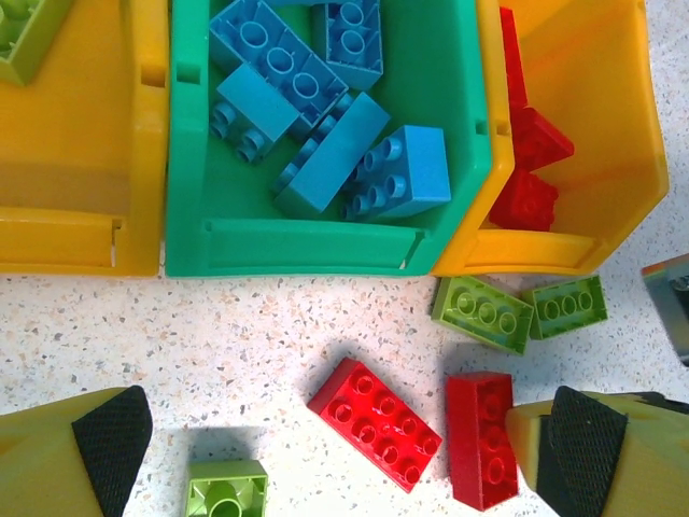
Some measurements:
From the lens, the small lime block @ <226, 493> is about 17.0 centimeters away.
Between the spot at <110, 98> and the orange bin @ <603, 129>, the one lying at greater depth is the orange bin @ <603, 129>.
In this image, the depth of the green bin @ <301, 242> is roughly 17.2 centimeters.
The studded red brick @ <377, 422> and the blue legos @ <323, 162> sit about 12.6 centimeters from each other.
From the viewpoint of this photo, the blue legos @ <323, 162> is 18.8 centimeters away.
